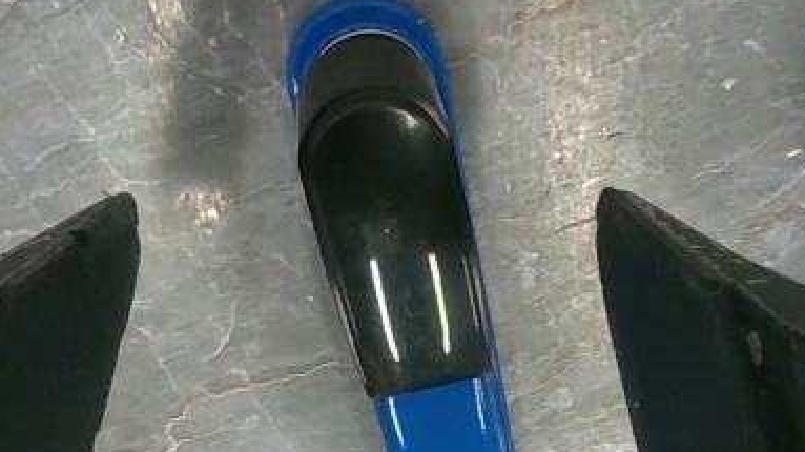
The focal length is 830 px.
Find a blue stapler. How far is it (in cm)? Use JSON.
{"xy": [379, 156], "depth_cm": 13.9}
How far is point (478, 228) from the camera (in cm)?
20.8
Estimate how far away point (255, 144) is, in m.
0.200
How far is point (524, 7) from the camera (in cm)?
19.5
